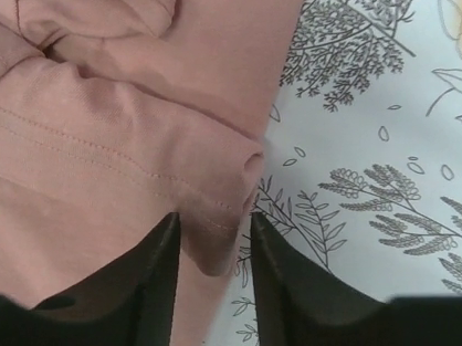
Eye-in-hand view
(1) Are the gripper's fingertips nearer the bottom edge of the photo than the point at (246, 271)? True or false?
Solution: false
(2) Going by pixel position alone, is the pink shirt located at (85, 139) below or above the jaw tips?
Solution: above
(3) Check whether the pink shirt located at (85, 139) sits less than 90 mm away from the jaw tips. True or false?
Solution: true
